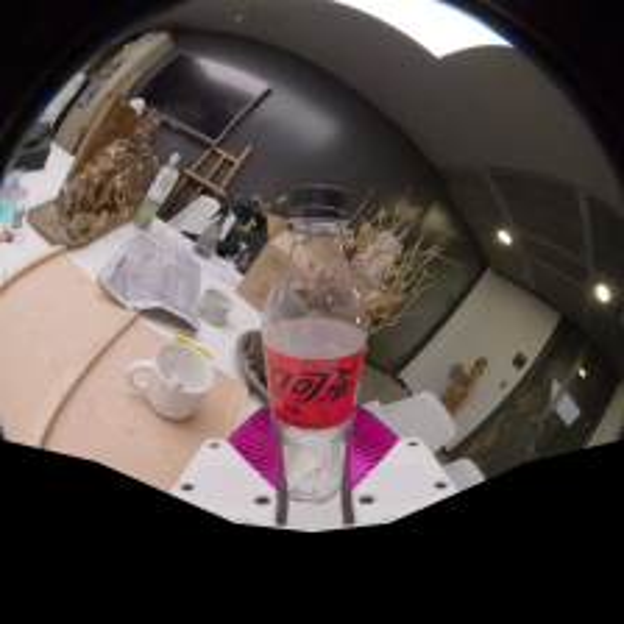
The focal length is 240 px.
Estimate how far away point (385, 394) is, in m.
3.198
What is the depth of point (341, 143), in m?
2.090
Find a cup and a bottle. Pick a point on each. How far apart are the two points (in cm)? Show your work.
Cup: pixel (179, 396), depth ≈ 25.8 cm
Bottle: pixel (313, 316), depth ≈ 9.1 cm
Offset in the image plane ≈ 19.9 cm
Depth offset = 25.8 - 9.1 = 16.7 cm
Distance = √(offset in the image plane² + depth offset²) = √(19.9² + 16.7²) = 26.0 cm
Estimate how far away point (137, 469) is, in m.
0.182
